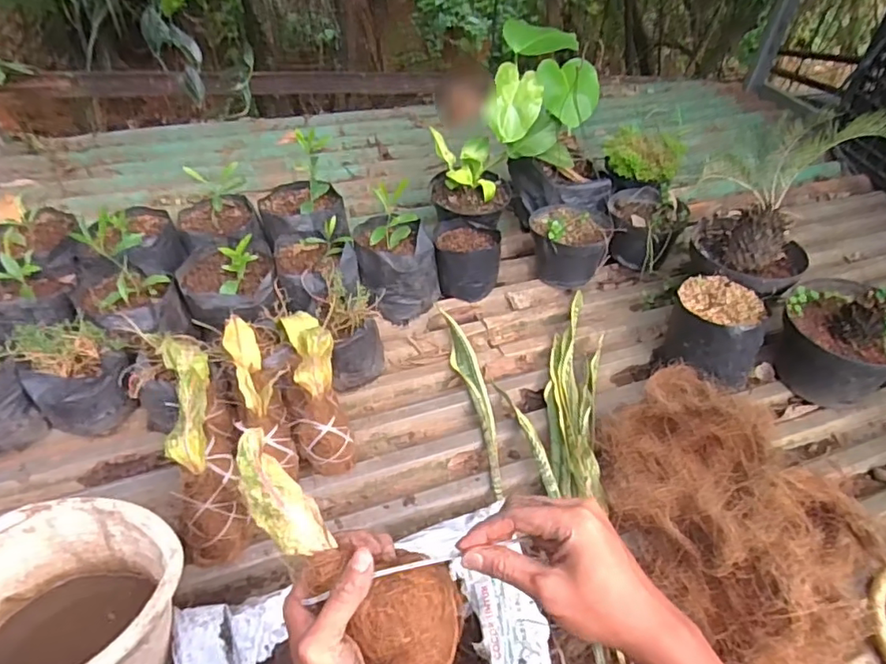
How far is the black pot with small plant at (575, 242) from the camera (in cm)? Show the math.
Opposite edges: (570, 206), (570, 290)
True size ~ 17.8 cm
Size in pixels = 290 - 206 = 84 px
Focal length ~ 580 px
Depth = focal length * true size / size in pixels = 580 * 17.8 / 84 = 122.9 cm
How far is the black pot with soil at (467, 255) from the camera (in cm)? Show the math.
Opposite edges: (466, 220), (467, 302)
True size ~ 16.8 cm
Size in pixels = sqrt((467 - 466)**2 + (302 - 220)**2) = 82 px
Depth = focal length * true size / size in pixels = 580 * 16.8 / 82 = 118.8 cm
